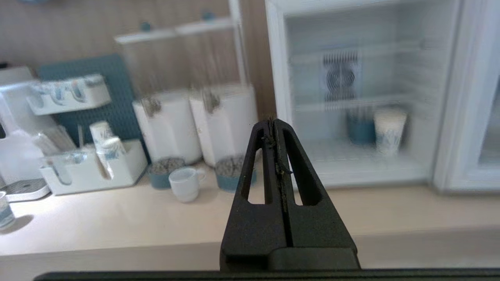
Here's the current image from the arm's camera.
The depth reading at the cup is 66.5 cm.
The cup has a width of 7.8 cm.
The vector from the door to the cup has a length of 65.9 cm.
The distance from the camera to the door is 49.0 cm.
